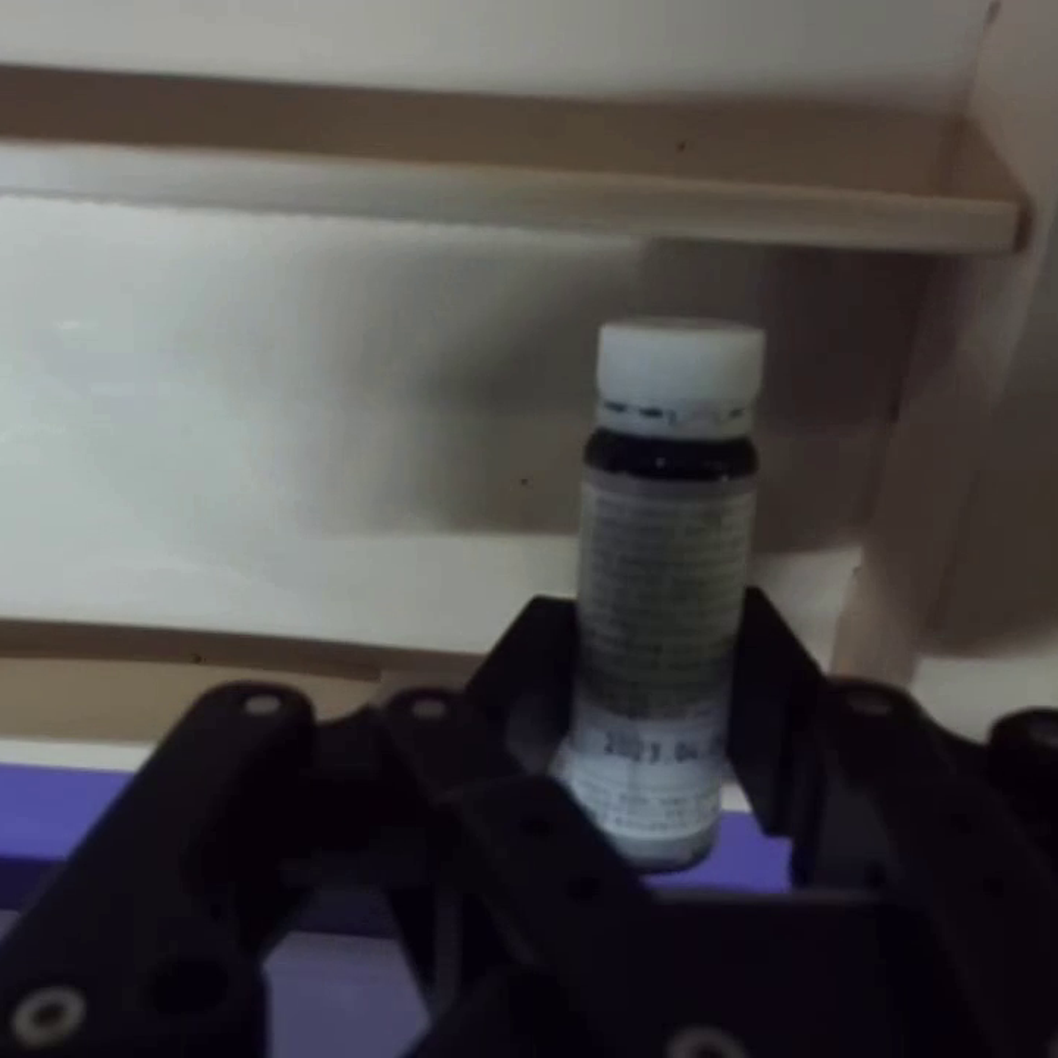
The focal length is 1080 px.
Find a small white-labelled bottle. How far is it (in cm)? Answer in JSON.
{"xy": [669, 587], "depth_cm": 14.6}
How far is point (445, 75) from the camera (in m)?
0.15
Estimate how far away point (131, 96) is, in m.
0.16
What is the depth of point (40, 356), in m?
0.17
